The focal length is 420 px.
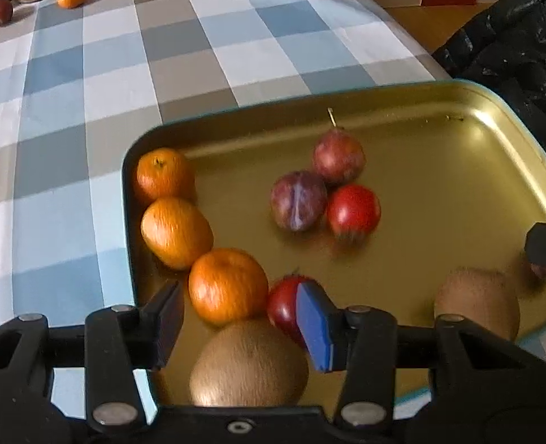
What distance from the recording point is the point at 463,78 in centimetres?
76.8

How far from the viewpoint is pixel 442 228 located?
0.283 m

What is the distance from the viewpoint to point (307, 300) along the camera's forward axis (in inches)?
5.11

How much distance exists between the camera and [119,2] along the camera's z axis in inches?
17.25

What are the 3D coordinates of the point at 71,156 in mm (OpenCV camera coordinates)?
(-159, -50, 304)

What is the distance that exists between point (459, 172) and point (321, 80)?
146 millimetres

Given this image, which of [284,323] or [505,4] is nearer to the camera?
[284,323]

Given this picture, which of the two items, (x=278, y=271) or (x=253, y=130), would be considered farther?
(x=253, y=130)

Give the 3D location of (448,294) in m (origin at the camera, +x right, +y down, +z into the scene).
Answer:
(0.097, 0.041, 0.217)

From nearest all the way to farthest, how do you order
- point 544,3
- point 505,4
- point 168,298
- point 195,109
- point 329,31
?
1. point 168,298
2. point 195,109
3. point 329,31
4. point 544,3
5. point 505,4

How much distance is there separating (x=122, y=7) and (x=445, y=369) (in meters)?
0.499

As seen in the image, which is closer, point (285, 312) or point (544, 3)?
point (285, 312)

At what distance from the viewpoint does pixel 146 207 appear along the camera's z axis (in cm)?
26.1

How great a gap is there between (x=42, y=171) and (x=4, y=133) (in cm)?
7.3

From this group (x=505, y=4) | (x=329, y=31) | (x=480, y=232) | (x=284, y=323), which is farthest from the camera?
(x=505, y=4)

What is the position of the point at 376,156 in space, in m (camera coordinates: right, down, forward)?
(0.080, -0.049, 0.313)

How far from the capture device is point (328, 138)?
0.281 metres

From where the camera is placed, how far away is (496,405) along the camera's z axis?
0.200 ft

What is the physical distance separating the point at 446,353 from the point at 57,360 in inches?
3.52

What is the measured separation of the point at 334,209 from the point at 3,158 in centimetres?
27.0

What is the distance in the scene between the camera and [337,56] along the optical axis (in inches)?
15.18

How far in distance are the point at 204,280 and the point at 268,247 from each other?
0.062 meters

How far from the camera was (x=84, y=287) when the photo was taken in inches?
9.69
